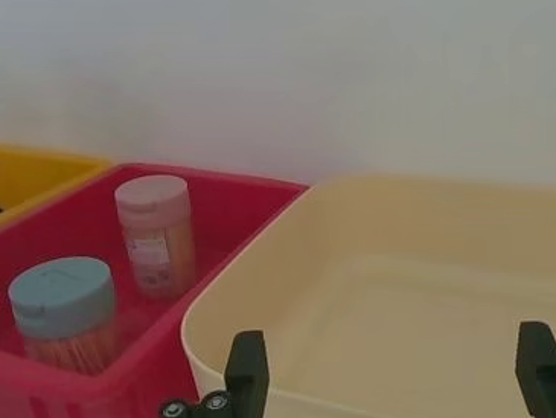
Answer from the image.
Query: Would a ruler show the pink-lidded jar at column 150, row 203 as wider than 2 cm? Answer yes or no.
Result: Yes
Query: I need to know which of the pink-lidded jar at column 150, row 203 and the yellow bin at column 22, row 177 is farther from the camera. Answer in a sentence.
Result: Of the pair the pink-lidded jar at column 150, row 203 and the yellow bin at column 22, row 177, the one farther out is the yellow bin.
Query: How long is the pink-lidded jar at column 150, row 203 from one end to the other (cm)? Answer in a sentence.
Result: Lengthwise, the pink-lidded jar at column 150, row 203 comes in at around 8.9 cm.
